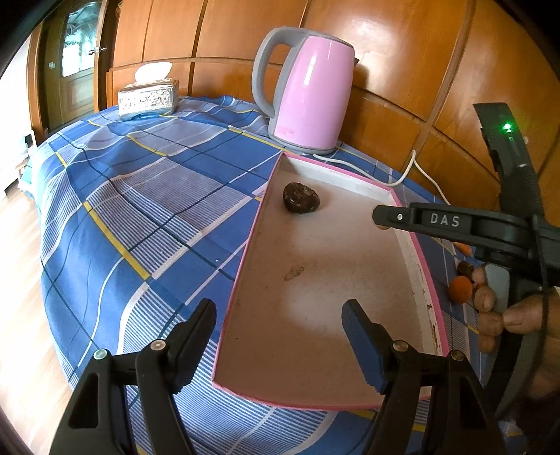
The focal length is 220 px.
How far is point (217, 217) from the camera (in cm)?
21.7
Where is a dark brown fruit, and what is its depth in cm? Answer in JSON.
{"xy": [300, 200], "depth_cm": 23.2}
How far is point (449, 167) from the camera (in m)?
0.392
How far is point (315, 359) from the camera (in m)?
0.138
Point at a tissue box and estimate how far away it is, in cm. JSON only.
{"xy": [158, 97], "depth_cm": 39.9}
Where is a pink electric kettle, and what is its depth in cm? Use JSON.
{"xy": [306, 112], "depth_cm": 32.4}
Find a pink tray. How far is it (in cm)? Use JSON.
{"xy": [284, 351], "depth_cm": 13.8}
